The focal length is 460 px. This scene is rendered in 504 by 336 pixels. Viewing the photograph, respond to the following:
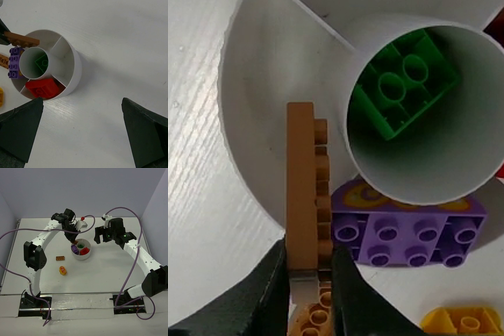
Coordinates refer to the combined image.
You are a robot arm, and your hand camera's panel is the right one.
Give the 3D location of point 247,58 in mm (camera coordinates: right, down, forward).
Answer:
(-33, -41, 173)

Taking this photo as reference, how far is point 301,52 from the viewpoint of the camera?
0.24 metres

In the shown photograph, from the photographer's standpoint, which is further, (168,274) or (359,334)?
(168,274)

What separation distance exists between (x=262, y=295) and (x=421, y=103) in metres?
0.12

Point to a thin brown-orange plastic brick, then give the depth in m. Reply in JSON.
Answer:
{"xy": [302, 176], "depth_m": 0.144}

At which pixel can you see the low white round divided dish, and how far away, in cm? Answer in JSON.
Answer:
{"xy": [249, 43], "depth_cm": 17.1}

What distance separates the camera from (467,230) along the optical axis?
18.5 cm

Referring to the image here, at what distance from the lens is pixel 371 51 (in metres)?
0.14

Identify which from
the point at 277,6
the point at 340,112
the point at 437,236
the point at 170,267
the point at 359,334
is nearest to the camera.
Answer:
the point at 359,334

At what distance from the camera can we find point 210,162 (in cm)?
27.3

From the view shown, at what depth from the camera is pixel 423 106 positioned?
0.19 metres

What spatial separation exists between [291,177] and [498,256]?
0.22 metres

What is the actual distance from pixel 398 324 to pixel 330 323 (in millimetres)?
248

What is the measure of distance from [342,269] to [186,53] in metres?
0.18

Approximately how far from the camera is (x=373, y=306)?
9.2 cm

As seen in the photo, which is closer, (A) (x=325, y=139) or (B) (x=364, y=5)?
(A) (x=325, y=139)

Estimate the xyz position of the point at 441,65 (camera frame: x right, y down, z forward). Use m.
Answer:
(0.045, -0.044, 0.199)

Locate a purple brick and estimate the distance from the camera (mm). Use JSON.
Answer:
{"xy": [406, 237], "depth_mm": 183}

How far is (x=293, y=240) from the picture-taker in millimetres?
136

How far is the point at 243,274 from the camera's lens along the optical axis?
0.30 meters
